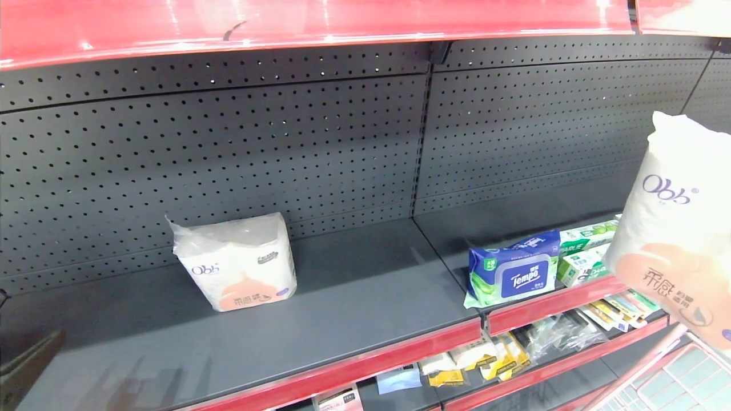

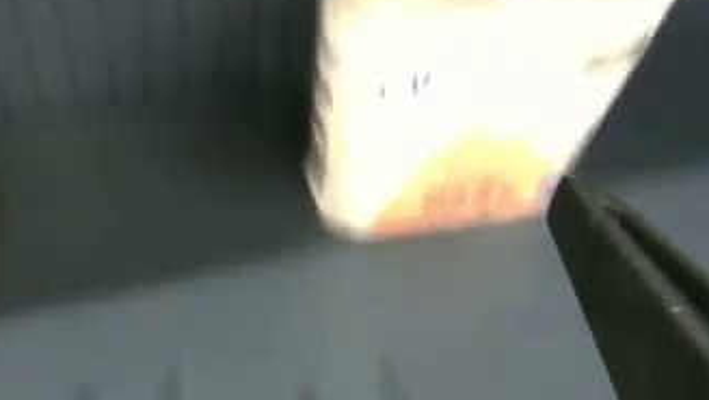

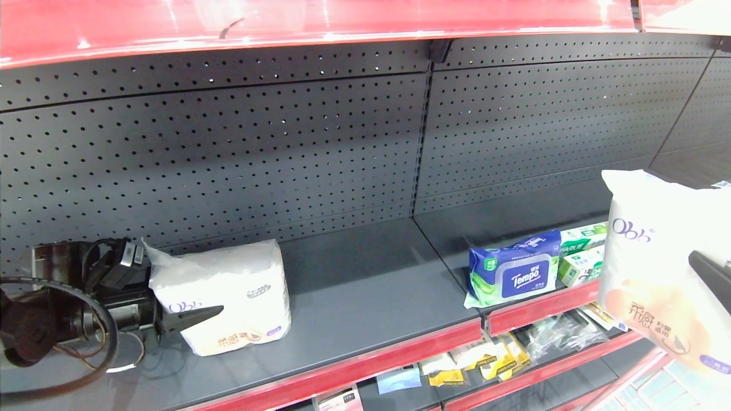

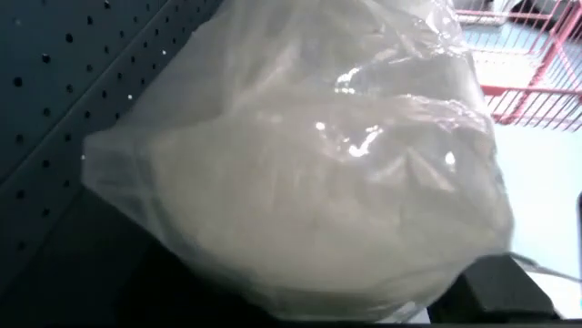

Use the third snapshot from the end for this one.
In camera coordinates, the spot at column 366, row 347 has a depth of 398 mm.
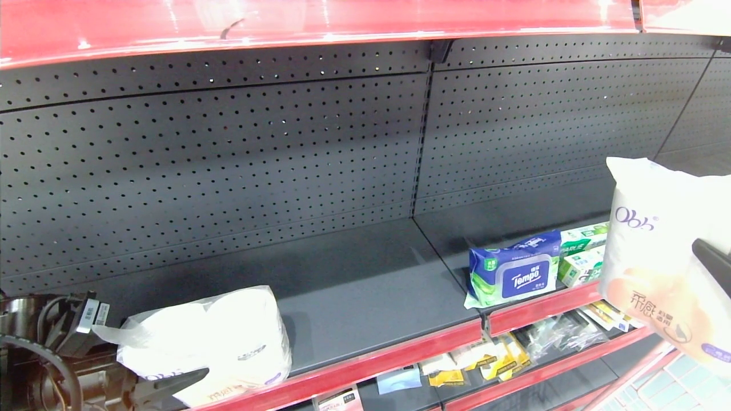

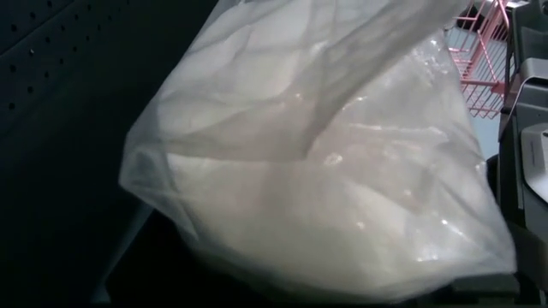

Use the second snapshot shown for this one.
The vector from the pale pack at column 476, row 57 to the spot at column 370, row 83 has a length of 51 mm.
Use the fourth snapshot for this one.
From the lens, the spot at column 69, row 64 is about 226 mm away.
